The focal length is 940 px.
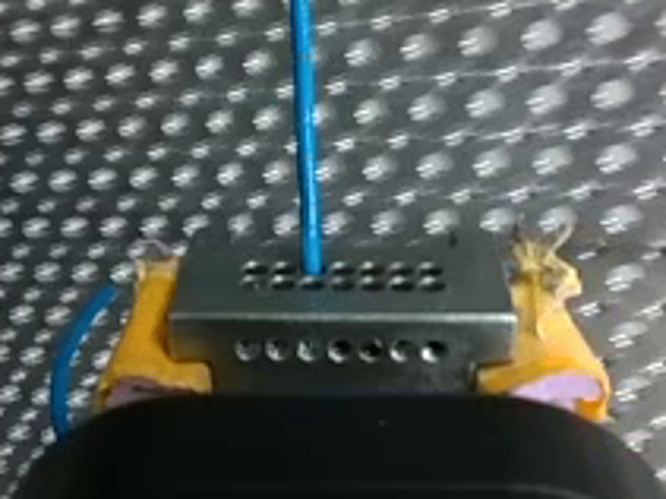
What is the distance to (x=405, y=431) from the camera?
3.29 inches

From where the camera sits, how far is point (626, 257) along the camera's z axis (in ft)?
1.011

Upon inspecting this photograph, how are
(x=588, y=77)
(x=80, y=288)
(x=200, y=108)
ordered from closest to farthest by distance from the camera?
(x=588, y=77)
(x=200, y=108)
(x=80, y=288)

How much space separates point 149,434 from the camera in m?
0.084

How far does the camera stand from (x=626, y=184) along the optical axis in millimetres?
300

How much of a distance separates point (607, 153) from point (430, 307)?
0.655 ft

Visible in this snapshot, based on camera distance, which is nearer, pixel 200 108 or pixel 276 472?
pixel 276 472

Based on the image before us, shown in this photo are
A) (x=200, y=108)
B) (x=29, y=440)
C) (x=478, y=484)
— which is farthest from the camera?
(x=29, y=440)

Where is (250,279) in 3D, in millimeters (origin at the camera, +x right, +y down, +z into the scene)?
(-11, 4, 125)

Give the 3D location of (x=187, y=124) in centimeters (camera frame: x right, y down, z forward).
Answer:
(-5.6, -4.8, 36.1)

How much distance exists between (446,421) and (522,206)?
240 mm

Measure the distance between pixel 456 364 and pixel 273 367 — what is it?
2.3cm

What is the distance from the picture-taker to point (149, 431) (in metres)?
0.085

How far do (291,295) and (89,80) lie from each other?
0.273 metres

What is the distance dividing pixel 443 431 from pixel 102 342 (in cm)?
34.6

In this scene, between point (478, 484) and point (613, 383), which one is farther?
point (613, 383)

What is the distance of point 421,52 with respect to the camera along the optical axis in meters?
0.311

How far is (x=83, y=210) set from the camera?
0.390 metres

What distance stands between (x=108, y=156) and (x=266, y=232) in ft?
0.241

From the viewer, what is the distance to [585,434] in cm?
8.5

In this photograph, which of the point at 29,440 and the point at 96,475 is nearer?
the point at 96,475

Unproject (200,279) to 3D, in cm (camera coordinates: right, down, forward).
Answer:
(-1.8, 0.4, 12.5)

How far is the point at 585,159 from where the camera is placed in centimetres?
30.3
